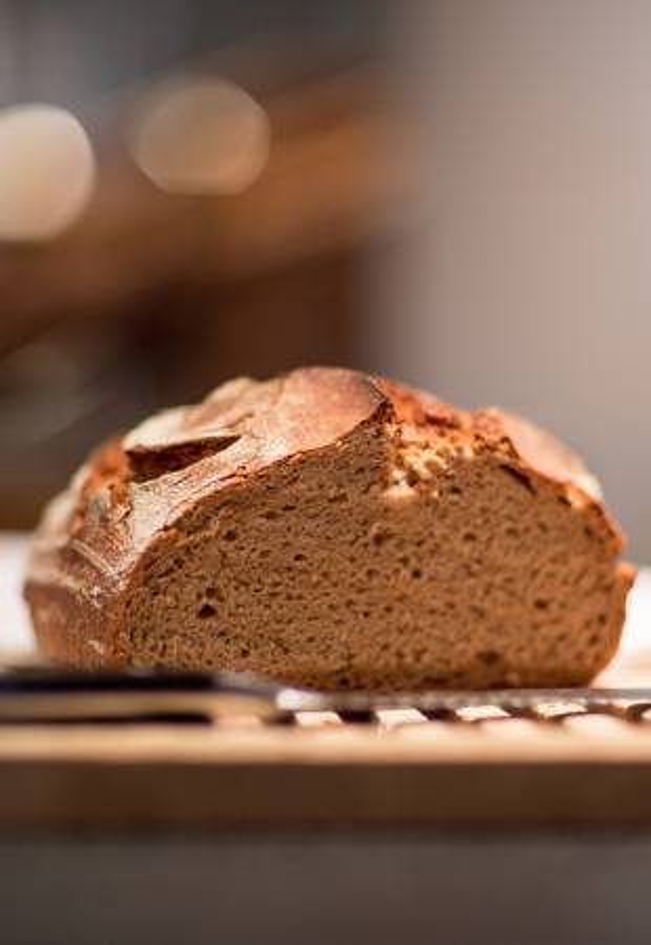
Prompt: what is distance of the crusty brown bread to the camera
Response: Looks like 74.9 cm.

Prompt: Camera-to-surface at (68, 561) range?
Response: Looks like 77.4 cm.

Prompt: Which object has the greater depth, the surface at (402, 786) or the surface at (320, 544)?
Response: The surface at (320, 544) is further away.

